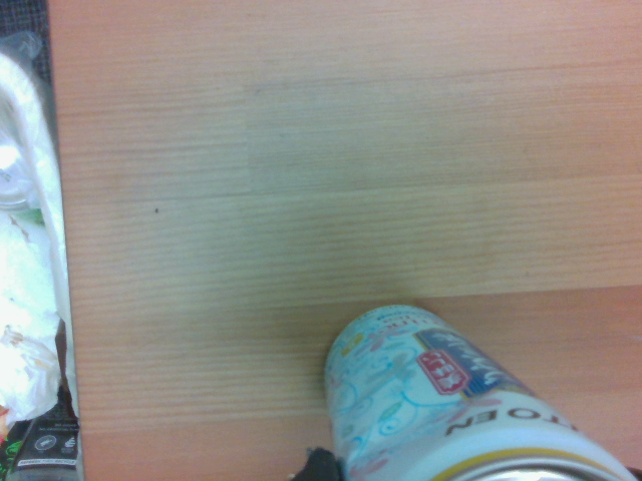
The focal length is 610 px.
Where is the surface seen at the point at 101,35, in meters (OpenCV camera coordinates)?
(-0.082, -0.074, 0.228)

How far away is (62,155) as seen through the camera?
0.228 m

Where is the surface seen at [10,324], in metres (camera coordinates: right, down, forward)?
(-0.205, 0.059, 0.403)

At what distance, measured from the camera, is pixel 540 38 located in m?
0.238

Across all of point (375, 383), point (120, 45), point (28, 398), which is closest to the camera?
point (375, 383)

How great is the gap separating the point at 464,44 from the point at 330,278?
104 mm

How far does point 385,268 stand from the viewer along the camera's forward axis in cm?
23.7

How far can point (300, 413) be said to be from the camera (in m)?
0.237

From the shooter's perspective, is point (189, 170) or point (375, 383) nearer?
point (375, 383)

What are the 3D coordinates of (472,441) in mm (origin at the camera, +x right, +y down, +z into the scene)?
(27, 37, 109)

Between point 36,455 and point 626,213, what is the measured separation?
0.360m

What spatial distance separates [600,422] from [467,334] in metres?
0.064

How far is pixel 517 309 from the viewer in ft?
0.789

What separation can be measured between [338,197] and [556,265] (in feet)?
0.295

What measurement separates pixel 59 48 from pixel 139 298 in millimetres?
97

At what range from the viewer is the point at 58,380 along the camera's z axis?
1.295 ft

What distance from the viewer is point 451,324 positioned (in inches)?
9.41

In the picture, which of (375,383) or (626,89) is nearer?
(375,383)

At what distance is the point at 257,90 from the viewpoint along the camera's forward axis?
0.760 ft

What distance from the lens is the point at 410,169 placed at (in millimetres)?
236

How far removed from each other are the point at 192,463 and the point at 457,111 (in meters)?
0.170

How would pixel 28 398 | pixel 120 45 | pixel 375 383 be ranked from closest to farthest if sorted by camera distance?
pixel 375 383
pixel 120 45
pixel 28 398

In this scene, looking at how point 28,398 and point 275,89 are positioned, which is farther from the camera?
point 28,398
